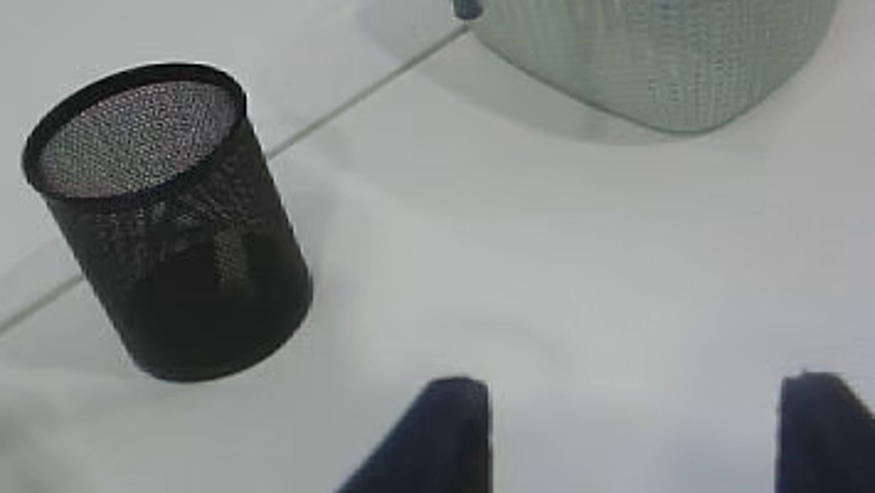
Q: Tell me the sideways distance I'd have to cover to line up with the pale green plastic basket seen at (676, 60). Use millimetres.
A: About 25 millimetres right, I think.
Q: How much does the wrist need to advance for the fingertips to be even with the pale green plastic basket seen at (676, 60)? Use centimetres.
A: About 42.3 centimetres.
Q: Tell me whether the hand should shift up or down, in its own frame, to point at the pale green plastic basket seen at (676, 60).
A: It's down in the gripper's frame.
